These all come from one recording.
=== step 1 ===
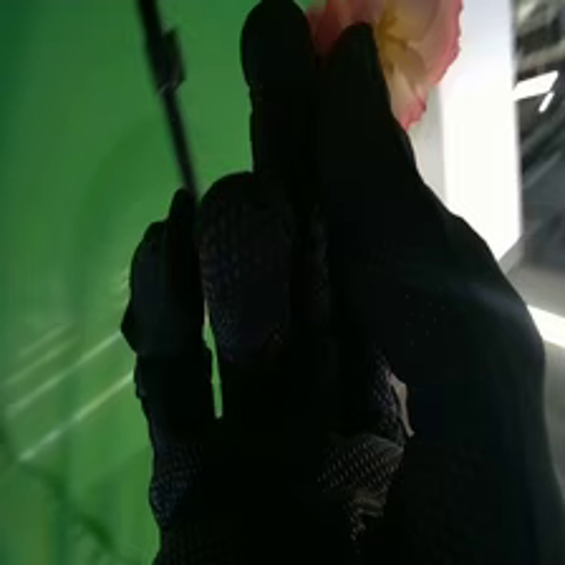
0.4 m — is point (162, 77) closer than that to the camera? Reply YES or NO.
YES

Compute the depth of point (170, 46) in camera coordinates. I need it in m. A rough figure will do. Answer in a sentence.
Judging by eye, point (170, 46) is 0.30 m from the camera.

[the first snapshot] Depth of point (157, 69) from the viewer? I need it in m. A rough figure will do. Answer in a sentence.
Relative to the camera, point (157, 69) sits at a depth of 0.29 m.

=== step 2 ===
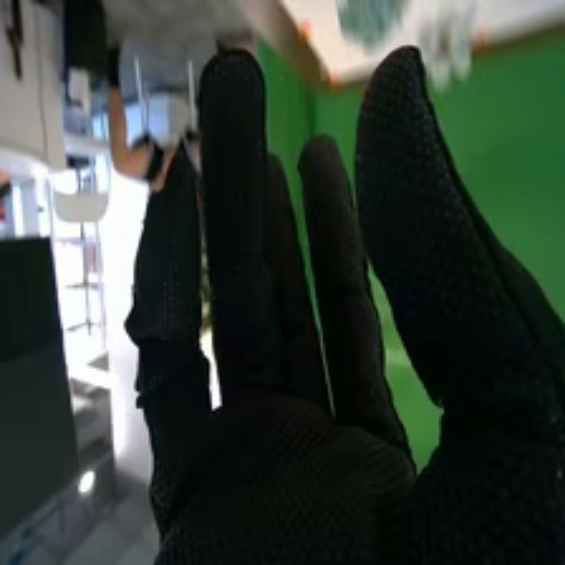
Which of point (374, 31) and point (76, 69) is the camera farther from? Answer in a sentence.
Between point (374, 31) and point (76, 69), the more distant from the lens is point (76, 69).

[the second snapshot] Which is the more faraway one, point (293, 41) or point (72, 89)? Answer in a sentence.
Out of point (293, 41) and point (72, 89), the one further from the camera is point (72, 89).

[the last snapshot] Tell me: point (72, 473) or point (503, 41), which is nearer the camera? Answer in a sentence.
Point (72, 473) and point (503, 41) differ in depth, and the closer of them is point (503, 41).

